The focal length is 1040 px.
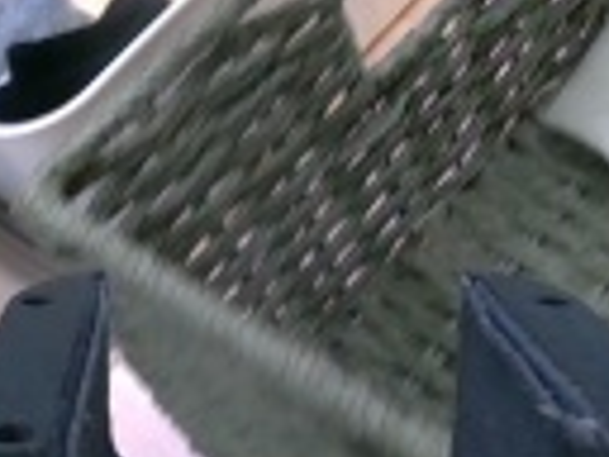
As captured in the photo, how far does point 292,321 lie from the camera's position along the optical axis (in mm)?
276

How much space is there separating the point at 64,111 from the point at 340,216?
0.080 metres

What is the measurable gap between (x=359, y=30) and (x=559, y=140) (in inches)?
3.38

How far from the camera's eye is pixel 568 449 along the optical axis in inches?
2.94

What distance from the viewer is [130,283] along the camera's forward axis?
7.05 inches

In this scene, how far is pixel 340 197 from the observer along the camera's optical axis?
0.880ft

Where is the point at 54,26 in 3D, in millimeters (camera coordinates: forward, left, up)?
(345, 85, 68)

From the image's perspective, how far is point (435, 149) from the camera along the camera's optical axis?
0.292 meters

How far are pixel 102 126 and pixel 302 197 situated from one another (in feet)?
0.225

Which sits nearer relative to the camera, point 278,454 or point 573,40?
point 278,454

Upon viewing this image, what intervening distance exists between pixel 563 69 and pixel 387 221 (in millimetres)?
79

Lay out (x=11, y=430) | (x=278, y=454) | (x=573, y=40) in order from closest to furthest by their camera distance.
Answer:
(x=11, y=430), (x=278, y=454), (x=573, y=40)

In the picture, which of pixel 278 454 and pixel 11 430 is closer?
pixel 11 430

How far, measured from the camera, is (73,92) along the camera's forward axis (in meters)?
0.299

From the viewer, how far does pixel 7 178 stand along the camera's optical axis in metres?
0.336

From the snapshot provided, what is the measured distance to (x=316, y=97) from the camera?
24.5 centimetres

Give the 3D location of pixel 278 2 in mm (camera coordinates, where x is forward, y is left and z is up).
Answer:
(228, 6, 49)

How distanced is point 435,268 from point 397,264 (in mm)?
11

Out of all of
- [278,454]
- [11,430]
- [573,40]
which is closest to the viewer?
[11,430]

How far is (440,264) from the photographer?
0.975 feet

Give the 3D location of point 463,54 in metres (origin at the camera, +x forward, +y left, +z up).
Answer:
(0.280, -0.041, 0.045)

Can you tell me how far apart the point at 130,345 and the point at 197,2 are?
11.8 centimetres
